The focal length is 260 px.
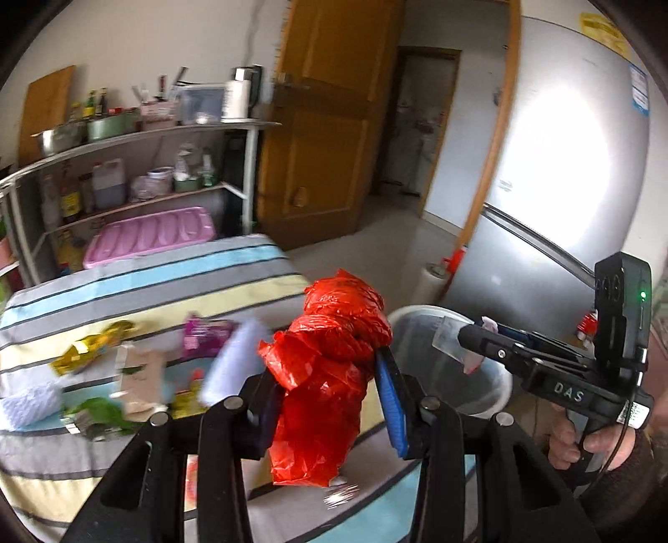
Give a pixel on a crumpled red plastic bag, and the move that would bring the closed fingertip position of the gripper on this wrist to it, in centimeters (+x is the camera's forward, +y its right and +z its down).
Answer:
(329, 368), offset (-3.2, 0.0, -0.3)

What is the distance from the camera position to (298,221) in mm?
1396

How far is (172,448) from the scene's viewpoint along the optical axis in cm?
5.5

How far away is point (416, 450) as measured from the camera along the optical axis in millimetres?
64

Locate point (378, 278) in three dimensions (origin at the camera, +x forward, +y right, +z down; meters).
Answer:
(1.390, 0.266, -0.046)

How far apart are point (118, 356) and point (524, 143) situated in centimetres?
94.7

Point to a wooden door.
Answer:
(329, 125)

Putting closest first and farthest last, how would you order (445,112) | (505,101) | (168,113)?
1. (168,113)
2. (505,101)
3. (445,112)

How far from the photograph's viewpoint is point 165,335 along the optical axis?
0.822 feet

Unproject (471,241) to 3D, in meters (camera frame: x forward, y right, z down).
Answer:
(0.729, 0.456, -0.148)

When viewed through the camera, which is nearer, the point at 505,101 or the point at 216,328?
the point at 216,328

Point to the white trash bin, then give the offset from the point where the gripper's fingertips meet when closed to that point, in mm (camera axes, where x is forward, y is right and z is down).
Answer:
(496,384), offset (212, 278, 127)

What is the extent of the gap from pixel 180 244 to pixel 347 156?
1.058 metres

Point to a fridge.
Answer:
(563, 188)

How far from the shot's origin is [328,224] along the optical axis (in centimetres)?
157.3

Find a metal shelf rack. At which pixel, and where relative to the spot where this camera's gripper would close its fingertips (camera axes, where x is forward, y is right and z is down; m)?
[250, 174], offset (0.809, -0.325, -0.494)

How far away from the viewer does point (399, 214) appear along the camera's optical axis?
2481 millimetres

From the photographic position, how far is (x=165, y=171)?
0.916 metres

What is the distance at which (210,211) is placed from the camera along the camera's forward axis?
1250 millimetres

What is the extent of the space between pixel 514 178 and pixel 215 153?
1322mm

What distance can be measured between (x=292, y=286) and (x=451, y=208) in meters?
2.415

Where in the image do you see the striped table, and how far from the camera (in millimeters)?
[146, 287], 304 millimeters

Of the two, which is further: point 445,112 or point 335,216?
point 445,112
